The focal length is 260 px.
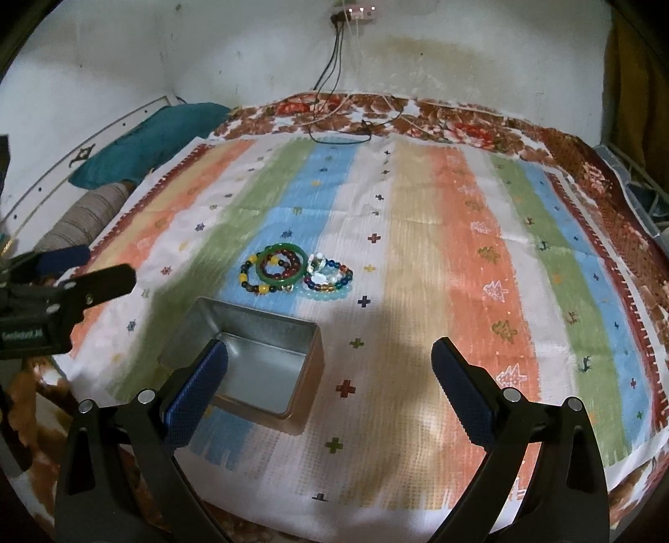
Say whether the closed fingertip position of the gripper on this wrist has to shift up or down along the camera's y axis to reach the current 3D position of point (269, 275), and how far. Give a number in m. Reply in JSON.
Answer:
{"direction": "up", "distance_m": 0.033}

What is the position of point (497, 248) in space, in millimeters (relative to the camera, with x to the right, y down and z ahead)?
(272, -41, 364)

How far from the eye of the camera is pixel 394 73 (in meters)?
0.743

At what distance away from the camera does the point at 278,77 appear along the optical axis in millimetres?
837

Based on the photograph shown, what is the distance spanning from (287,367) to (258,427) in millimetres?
73

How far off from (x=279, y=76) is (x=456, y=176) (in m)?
0.850

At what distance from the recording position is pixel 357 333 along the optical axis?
288 millimetres

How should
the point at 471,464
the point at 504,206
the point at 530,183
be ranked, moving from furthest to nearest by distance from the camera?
the point at 530,183 → the point at 504,206 → the point at 471,464

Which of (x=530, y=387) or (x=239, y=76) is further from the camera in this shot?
(x=239, y=76)

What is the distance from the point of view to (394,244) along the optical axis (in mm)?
375

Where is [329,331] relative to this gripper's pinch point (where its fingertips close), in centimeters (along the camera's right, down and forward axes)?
(-0.6, 3.1, 16.4)

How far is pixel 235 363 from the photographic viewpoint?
0.263 meters

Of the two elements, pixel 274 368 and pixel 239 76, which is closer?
pixel 274 368

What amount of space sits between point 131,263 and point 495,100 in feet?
4.158

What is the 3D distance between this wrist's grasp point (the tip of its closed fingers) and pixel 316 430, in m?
0.136

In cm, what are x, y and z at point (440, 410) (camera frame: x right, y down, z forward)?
(10.6, 13.7, 21.5)

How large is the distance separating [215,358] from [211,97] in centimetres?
133.0

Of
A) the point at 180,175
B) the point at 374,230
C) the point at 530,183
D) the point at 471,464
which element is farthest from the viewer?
the point at 180,175

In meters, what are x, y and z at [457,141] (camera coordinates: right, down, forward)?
(0.390, -0.416, 0.668)

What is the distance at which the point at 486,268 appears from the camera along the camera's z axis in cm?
33.8

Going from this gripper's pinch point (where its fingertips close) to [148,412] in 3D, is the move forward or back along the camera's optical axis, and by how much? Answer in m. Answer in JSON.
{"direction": "back", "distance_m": 0.075}

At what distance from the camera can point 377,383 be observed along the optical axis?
0.241 metres

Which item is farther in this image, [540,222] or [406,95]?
[406,95]

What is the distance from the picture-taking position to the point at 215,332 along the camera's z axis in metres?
0.283

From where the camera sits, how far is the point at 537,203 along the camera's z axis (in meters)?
0.460

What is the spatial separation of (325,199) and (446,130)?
0.555m

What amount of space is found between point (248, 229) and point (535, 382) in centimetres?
48.8
